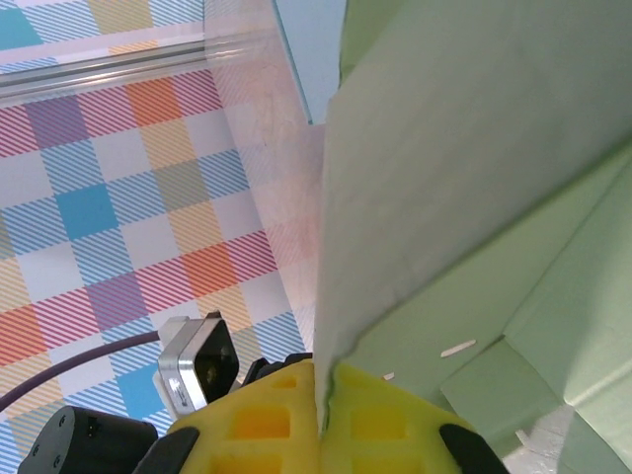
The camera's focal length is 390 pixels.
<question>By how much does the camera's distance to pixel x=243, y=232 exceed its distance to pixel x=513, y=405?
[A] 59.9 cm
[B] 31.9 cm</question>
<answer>[A]</answer>
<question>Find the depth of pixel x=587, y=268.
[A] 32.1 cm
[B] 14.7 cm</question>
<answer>[B]</answer>
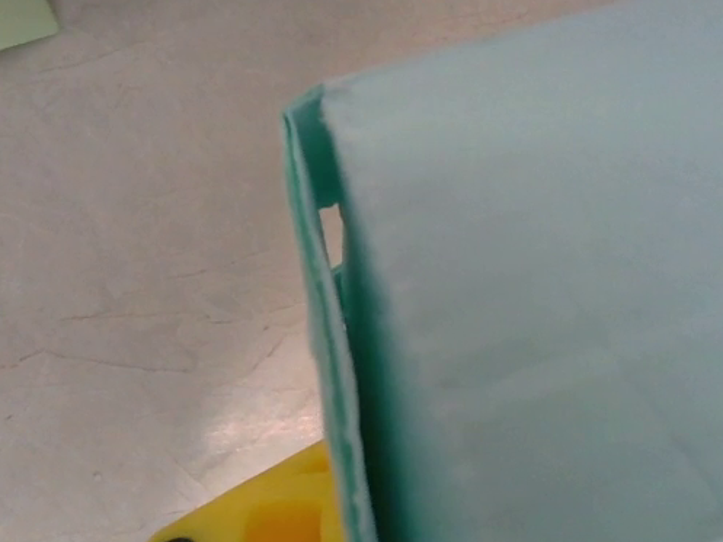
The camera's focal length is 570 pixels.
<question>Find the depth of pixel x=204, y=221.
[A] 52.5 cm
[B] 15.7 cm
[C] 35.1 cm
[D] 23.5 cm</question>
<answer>[D]</answer>
